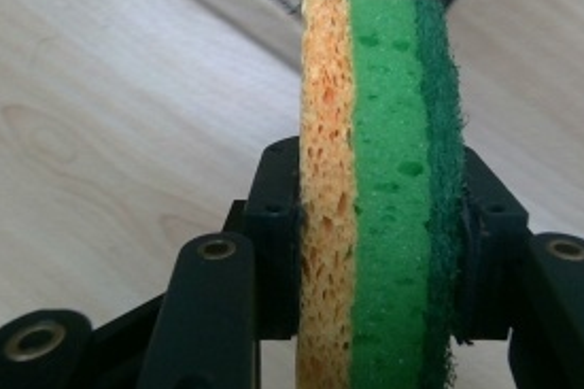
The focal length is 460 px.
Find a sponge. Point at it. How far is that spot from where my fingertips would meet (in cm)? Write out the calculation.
Where the fingertips would meet: pixel (362, 171), depth ≈ 11.2 cm
Sponge: pixel (381, 160), depth ≈ 7.5 cm
Ahead = object depth - fingertip depth = 7.5 - 11.2 = -3.7 cm
Right of the fingertips ≈ 0.0 cm
Down from the fingertips ≈ -0.4 cm
Distance = √(ahead² + right² + down²) = √((-3.7)² + 0.0² + (-0.4)²) = 3.7 cm
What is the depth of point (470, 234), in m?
0.076
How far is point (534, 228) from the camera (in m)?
0.215
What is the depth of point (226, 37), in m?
0.233
